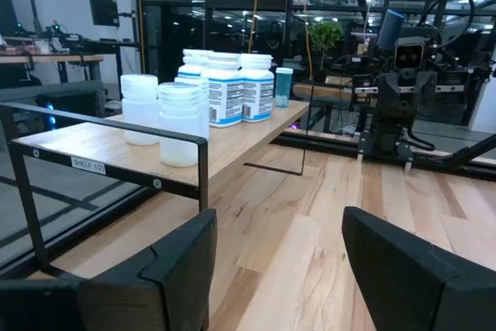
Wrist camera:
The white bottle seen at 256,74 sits 36.9 cm from the camera.
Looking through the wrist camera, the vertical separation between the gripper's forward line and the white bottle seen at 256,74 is 4.0 cm up.
